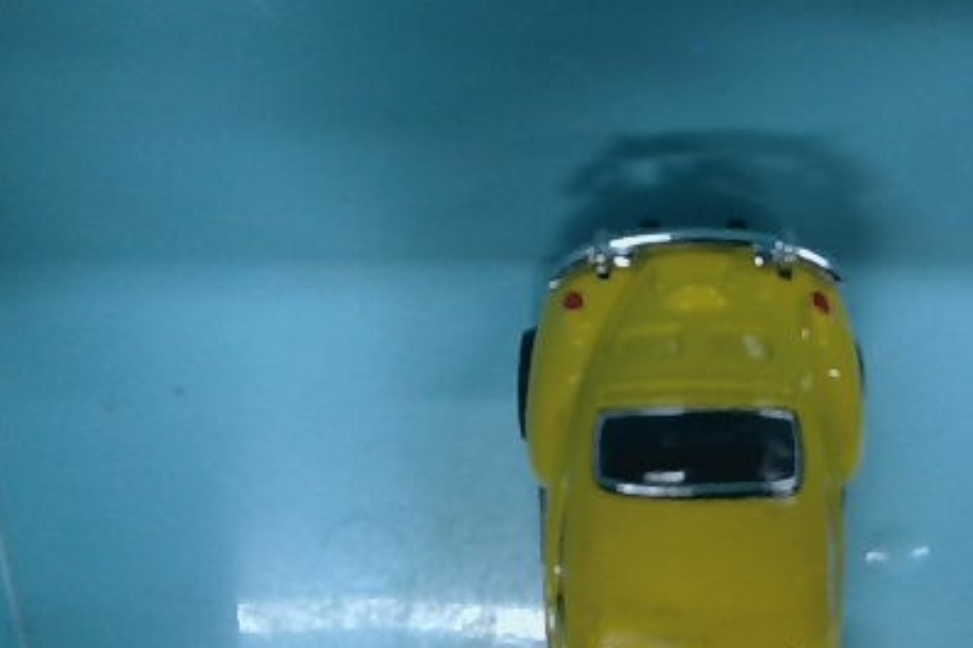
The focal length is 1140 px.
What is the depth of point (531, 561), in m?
0.188
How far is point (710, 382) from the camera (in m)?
0.145
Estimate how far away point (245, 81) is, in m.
0.162
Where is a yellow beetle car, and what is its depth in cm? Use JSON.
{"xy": [690, 363], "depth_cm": 14.5}
